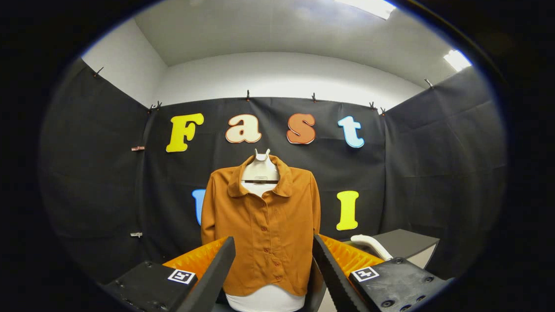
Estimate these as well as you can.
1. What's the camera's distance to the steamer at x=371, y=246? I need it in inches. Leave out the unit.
18.1
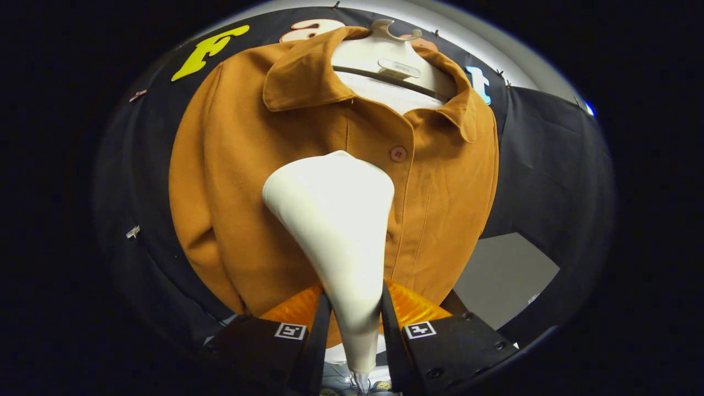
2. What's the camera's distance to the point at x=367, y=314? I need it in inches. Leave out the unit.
4.0
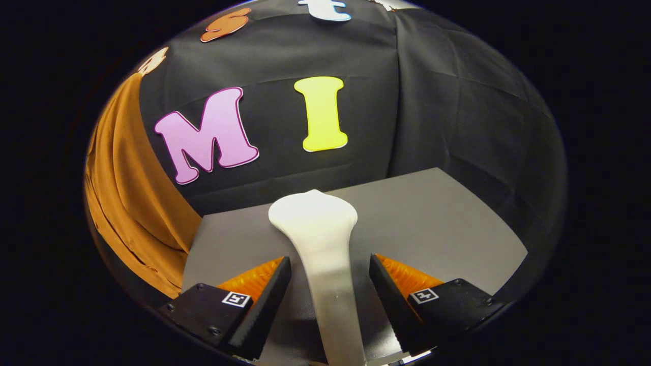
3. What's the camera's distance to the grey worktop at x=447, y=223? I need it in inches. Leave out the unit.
7.7
